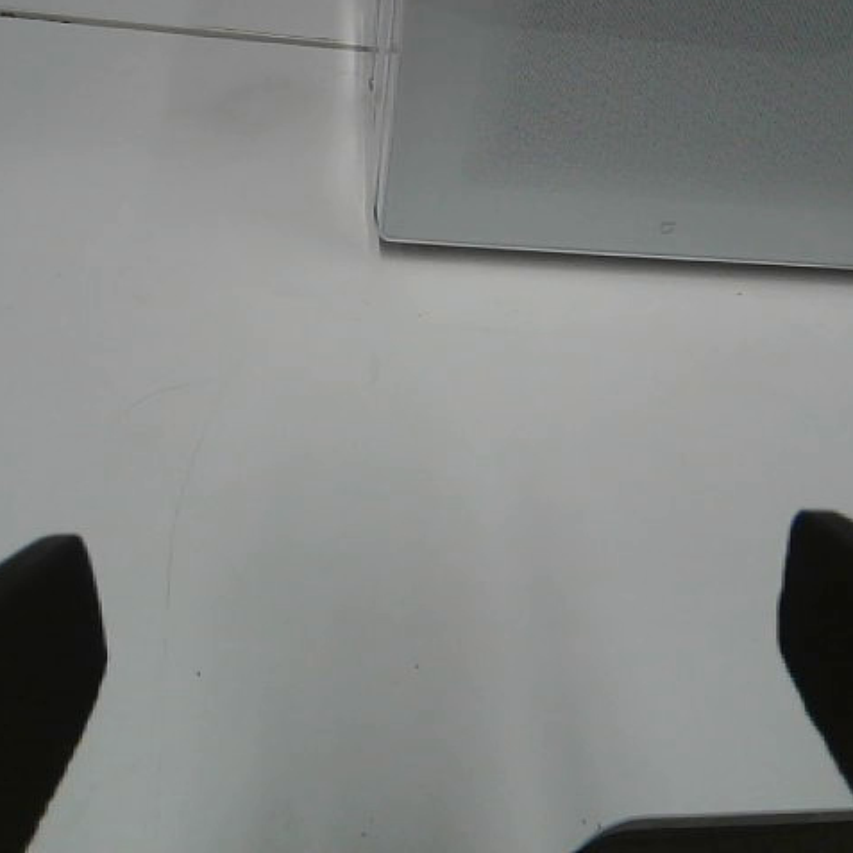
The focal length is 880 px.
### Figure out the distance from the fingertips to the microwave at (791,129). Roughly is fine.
Approximately 44 centimetres

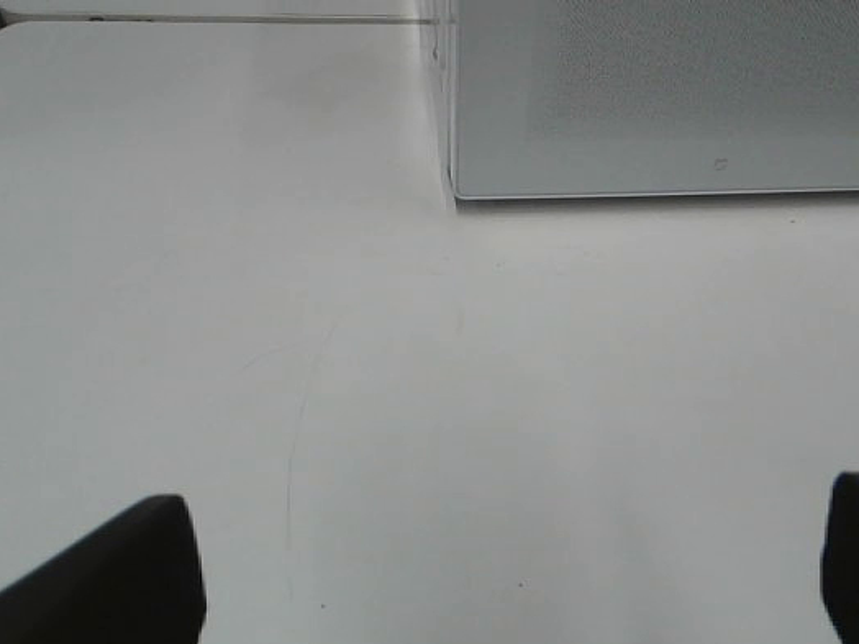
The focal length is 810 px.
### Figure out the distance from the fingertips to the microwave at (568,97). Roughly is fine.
Approximately 39 centimetres

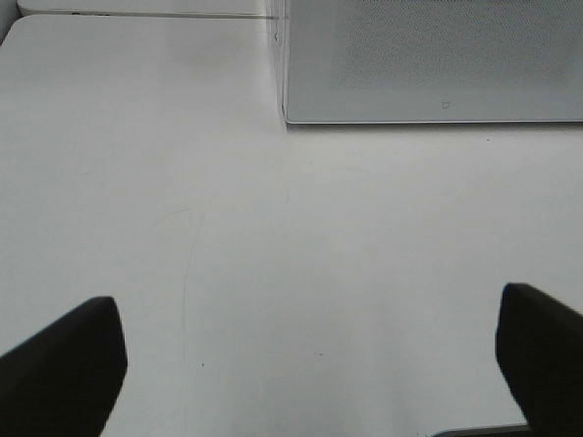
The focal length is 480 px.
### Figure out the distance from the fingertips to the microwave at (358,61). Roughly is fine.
Approximately 41 centimetres

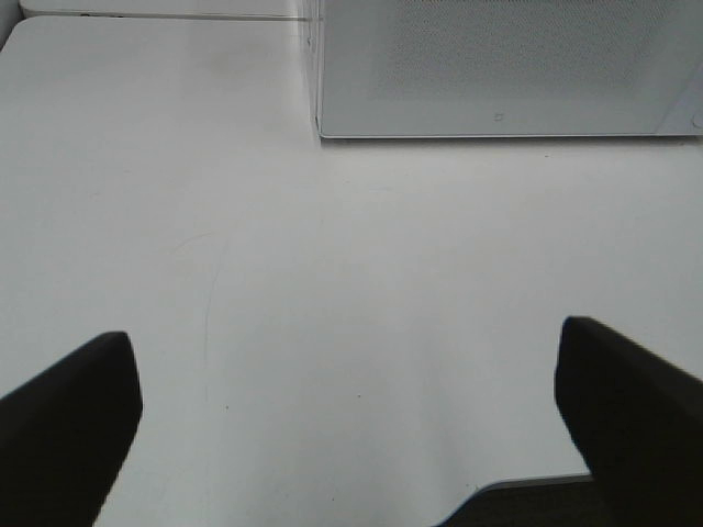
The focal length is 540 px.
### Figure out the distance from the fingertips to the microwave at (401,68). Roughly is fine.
Approximately 39 centimetres

